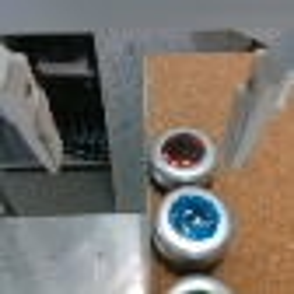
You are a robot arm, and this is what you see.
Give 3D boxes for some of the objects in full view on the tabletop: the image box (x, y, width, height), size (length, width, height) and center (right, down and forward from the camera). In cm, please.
silver tin with blue glitter: [150, 186, 81, 84]; [6.6, 6.2, 4.3]; [3.8, 7.4, 32.1] cm
silver tin with blue glitter: [150, 126, 67, 63]; [6.5, 6.5, 4.1]; [3.5, 1.7, 37.1] cm

